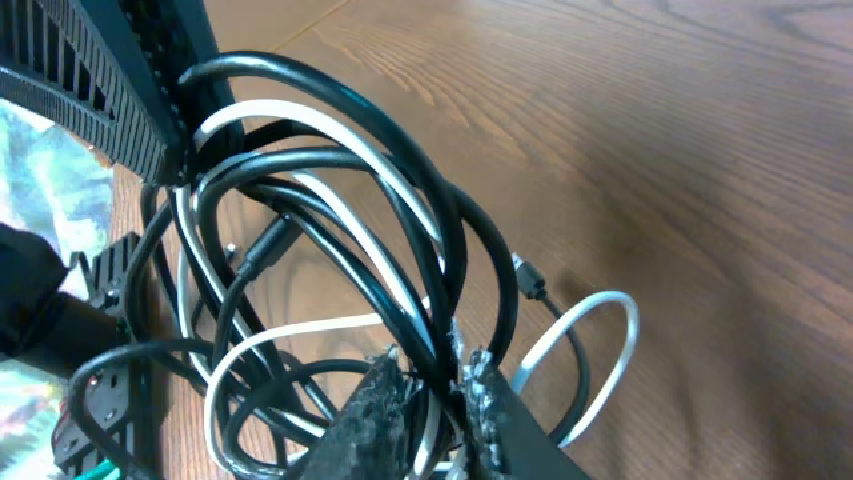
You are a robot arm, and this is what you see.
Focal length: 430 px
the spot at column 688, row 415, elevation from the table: 0 mm
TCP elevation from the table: 171 mm
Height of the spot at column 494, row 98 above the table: 0 mm
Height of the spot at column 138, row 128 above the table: 232 mm
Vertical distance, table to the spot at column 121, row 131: 233 mm
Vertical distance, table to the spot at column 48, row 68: 246 mm
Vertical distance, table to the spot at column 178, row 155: 225 mm
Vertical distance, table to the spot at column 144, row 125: 233 mm
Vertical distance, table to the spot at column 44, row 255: 126 mm
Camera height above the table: 258 mm
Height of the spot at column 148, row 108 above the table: 235 mm
